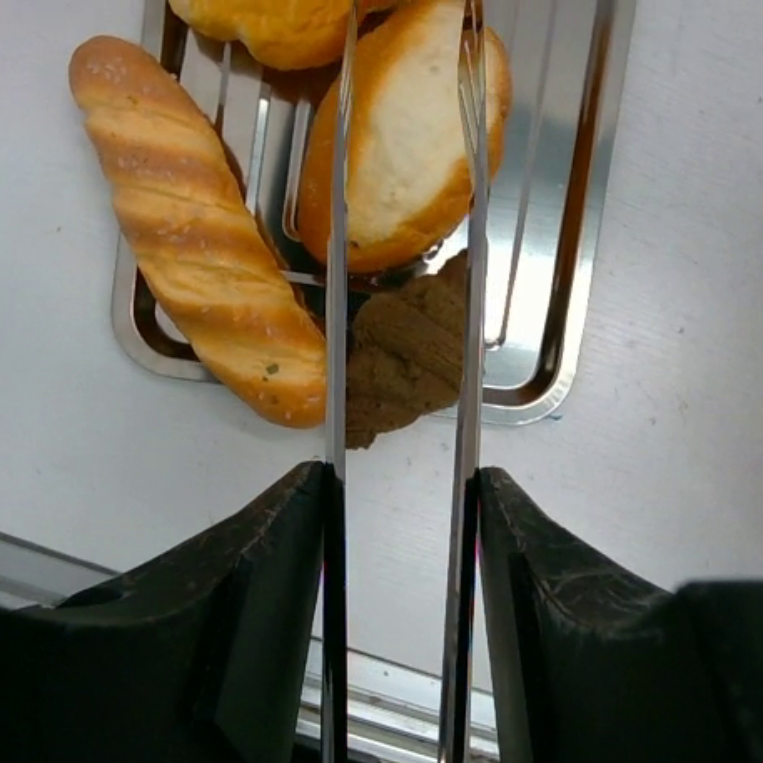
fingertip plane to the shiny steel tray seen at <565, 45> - 11.9 inches.
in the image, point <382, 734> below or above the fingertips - Below.
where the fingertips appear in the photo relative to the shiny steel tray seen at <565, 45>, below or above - Below.
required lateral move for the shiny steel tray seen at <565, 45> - Right.
